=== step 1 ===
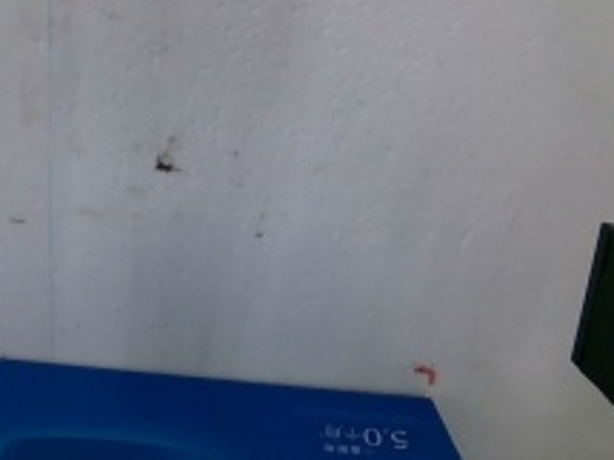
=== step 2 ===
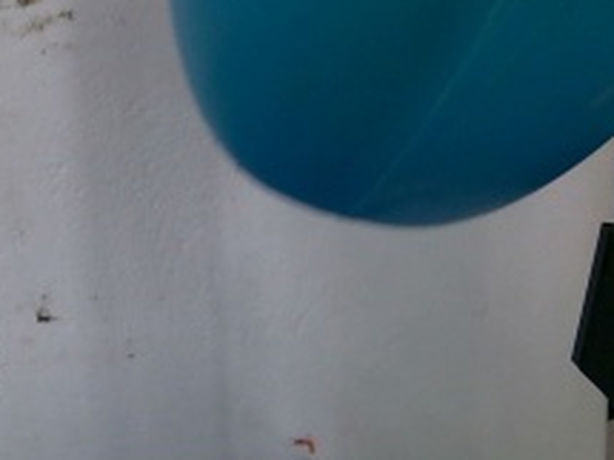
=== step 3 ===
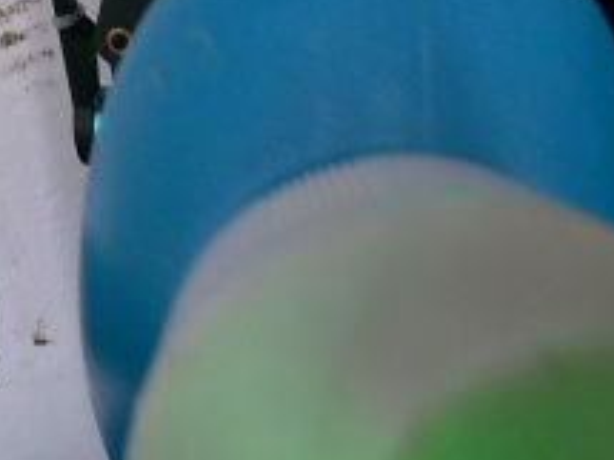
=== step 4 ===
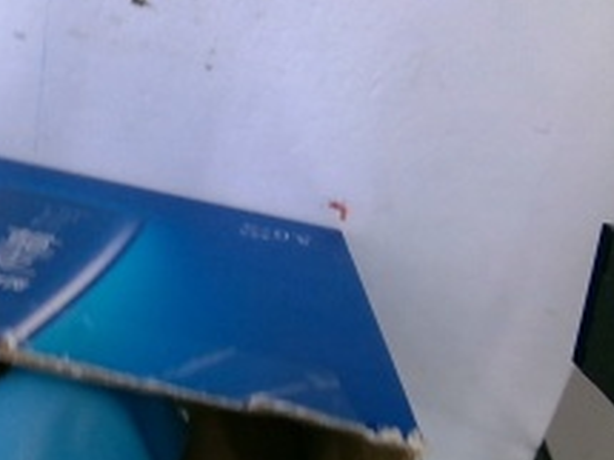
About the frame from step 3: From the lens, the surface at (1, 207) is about 10.3 inches away.
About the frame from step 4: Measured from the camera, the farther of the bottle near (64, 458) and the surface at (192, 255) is the surface at (192, 255).
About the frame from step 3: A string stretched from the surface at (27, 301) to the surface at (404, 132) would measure 9.8 inches.
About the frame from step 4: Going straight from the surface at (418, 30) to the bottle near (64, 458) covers 9.2 inches.
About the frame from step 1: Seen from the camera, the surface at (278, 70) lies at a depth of 8.3 inches.
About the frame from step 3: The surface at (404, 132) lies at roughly 2.9 inches from the camera.
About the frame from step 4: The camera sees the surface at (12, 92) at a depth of 11.0 inches.
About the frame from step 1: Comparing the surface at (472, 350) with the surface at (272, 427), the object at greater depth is the surface at (472, 350).
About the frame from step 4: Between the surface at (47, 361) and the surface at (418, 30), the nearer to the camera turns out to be the surface at (47, 361).
